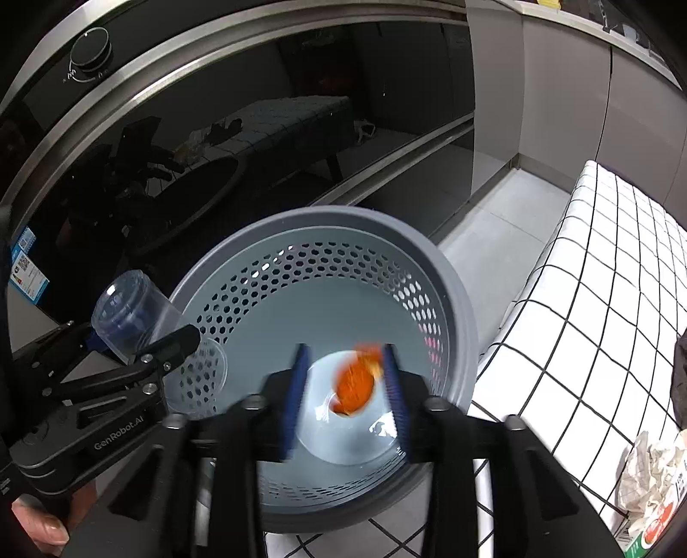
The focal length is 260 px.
The camera's distance to the surface at (237, 84) comes out to 202 mm.
Comparing how far the surface at (278, 121) and the surface at (501, 371) are from the camera, the nearer is the surface at (501, 371).
Measured from the camera, the surface at (359, 221) is 230 mm away.
A straight line from the surface at (501, 371) to the surface at (278, 121) would be 337 mm long.
In the comparison between the surface at (485, 186) and the surface at (337, 336), the closer to the camera is the surface at (337, 336).
The straight-line distance between the surface at (337, 336) and the surface at (237, 84) is 344 mm.
